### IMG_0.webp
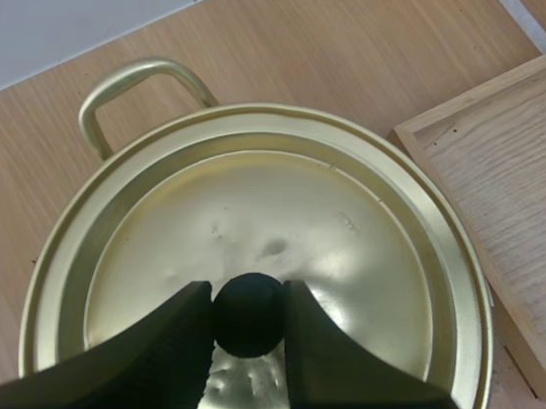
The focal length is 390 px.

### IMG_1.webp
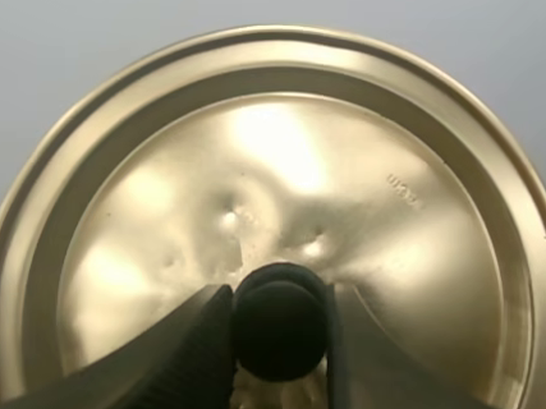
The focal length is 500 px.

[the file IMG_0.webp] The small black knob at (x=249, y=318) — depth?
119 mm.
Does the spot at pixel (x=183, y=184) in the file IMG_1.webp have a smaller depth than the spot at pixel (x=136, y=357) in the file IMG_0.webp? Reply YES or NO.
NO.
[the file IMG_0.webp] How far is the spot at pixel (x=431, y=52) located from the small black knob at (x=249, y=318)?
214 mm.
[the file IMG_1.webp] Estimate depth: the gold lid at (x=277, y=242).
144 mm.
